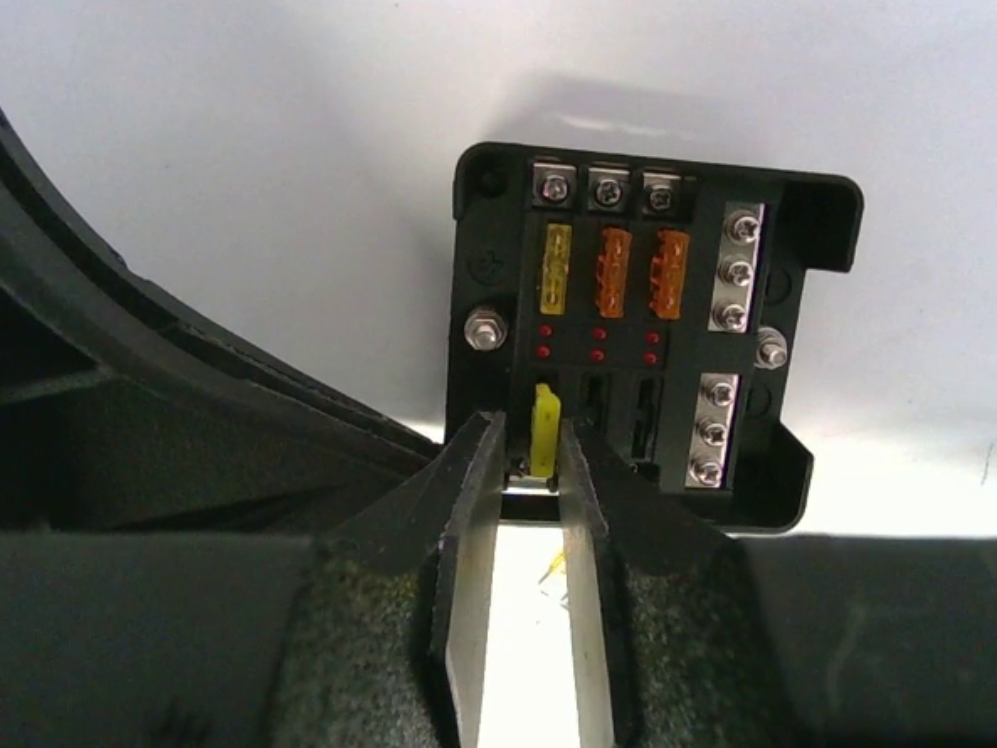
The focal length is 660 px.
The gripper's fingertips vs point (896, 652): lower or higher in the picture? higher
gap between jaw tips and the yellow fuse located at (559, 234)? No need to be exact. 0.04 meters
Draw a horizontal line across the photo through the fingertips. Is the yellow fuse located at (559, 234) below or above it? above
